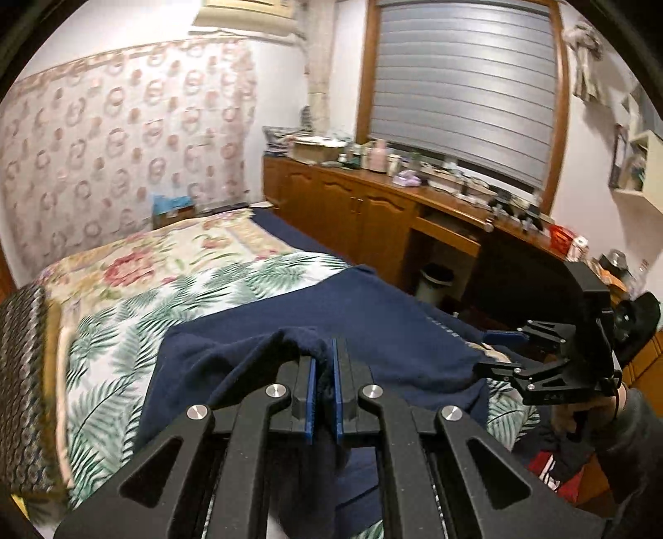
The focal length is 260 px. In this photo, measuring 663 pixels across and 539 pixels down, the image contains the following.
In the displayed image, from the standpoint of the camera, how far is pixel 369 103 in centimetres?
163.0

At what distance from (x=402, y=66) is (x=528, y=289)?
170.3 cm

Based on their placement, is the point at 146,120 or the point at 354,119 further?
the point at 354,119

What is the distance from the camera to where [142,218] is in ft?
5.069

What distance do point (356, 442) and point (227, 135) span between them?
7.136 feet

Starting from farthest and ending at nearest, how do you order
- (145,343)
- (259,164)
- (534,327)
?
(259,164)
(145,343)
(534,327)

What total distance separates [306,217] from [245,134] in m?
0.898

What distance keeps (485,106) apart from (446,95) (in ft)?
0.893

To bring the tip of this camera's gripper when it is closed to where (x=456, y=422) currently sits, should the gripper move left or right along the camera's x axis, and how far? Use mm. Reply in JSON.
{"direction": "right", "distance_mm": 38}

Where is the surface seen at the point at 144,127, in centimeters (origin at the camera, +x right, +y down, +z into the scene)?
(-129.0, -108.3, 123.9)

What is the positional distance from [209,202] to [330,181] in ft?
3.330

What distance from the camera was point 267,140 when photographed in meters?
1.990

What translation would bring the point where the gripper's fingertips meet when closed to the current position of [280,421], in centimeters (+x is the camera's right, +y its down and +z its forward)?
(-1.3, 0.7, -6.4)

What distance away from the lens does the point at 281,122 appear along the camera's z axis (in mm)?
1998

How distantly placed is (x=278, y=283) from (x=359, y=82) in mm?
1911

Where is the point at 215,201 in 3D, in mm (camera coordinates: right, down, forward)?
(-906, -637, 1908)

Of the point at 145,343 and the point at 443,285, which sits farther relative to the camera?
the point at 443,285

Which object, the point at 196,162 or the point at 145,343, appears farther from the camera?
the point at 196,162

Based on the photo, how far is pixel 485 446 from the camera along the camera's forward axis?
48mm

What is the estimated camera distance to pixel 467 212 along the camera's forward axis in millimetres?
1122

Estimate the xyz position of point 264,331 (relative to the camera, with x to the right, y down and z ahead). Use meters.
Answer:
(-0.080, 0.069, 0.324)

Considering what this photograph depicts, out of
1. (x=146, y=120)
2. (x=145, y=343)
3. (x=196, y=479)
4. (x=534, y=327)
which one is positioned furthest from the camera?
(x=146, y=120)

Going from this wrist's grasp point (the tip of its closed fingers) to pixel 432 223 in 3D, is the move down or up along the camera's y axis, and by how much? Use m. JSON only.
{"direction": "up", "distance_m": 0.320}

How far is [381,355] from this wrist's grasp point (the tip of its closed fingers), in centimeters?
18.9

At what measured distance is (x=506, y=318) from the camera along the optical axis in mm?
800

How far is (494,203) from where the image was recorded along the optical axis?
111.2 cm

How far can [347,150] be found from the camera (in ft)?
5.726
